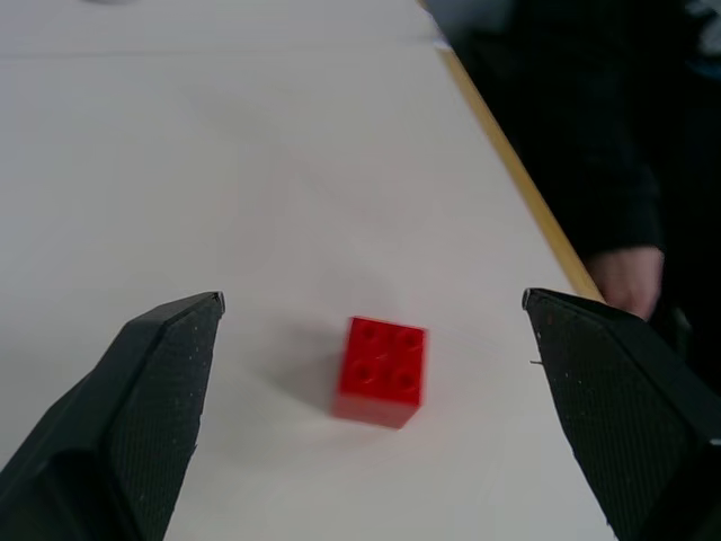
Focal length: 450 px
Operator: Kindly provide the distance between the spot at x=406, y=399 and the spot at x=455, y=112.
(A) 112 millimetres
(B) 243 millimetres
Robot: B
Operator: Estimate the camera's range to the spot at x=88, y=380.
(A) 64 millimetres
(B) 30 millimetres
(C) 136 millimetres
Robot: A
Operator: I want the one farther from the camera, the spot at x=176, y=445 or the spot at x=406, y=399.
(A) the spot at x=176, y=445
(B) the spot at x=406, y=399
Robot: B
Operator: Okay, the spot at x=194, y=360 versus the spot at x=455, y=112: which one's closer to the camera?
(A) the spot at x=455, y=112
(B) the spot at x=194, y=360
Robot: B
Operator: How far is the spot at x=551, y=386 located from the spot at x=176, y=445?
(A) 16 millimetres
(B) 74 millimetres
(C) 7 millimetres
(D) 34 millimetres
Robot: B
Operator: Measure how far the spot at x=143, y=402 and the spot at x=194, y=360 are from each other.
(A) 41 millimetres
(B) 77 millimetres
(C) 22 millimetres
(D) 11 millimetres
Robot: C
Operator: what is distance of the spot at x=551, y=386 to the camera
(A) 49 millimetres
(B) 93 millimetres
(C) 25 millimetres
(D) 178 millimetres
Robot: B
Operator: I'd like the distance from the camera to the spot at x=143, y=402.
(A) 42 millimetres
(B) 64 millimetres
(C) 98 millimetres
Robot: B
